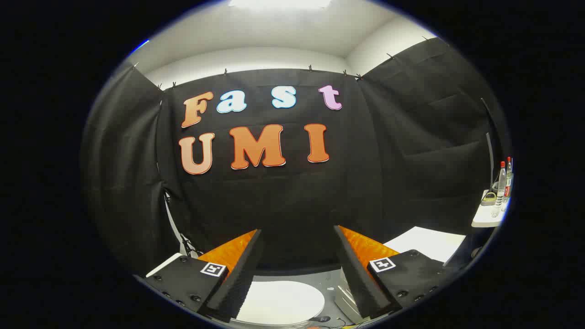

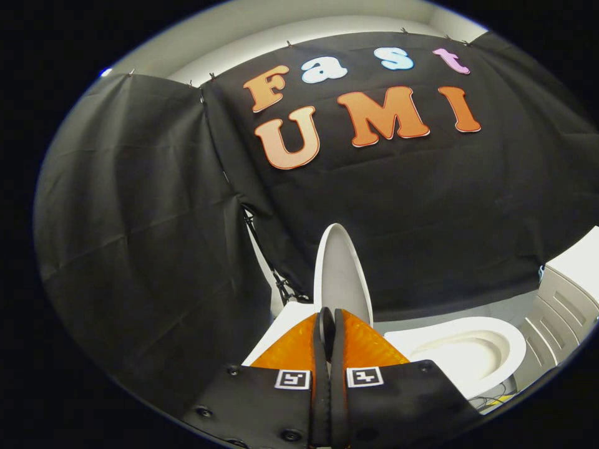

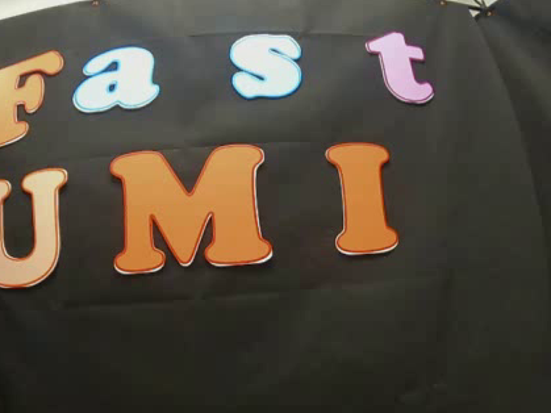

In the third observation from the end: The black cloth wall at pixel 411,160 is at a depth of 36.6 in.
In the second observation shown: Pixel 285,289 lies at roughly 53.5 in from the camera.
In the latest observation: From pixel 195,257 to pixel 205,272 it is 2.1 in.
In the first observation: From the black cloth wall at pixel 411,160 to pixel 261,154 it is 46.0 in.
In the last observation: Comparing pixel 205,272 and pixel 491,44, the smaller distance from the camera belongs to pixel 205,272.
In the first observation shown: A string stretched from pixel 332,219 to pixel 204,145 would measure 47.6 in.
